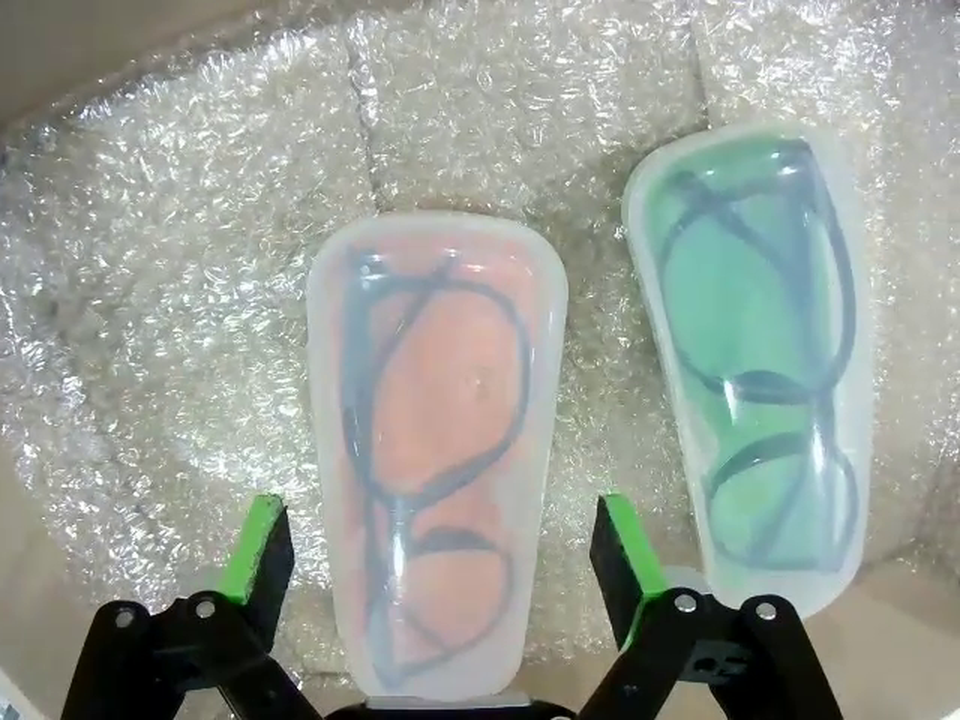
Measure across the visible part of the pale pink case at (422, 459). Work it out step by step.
Physical size ~ 7.1 cm
Endpoints: (318, 459), (548, 459)
Apparent size = 548 - 318 = 230 px
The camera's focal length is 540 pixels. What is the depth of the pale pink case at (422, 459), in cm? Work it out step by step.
Depth = focal length * physical size / apparent size = 540 * 7.1 / 230 = 16.7 cm
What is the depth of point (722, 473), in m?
0.146
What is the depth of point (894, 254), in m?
0.140
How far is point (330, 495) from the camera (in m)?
0.166
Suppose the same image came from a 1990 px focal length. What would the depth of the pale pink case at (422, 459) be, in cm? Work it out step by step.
Depth = focal length * physical size / apparent size = 1990 * 7.1 / 230 = 61.4 cm
